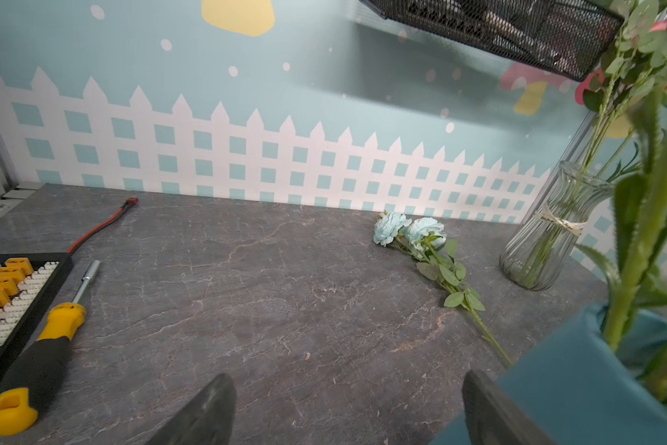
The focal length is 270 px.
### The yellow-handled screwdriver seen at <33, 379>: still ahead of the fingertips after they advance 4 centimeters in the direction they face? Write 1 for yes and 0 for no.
1

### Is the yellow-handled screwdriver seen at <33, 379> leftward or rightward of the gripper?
left

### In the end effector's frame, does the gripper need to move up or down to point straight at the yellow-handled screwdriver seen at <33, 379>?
down

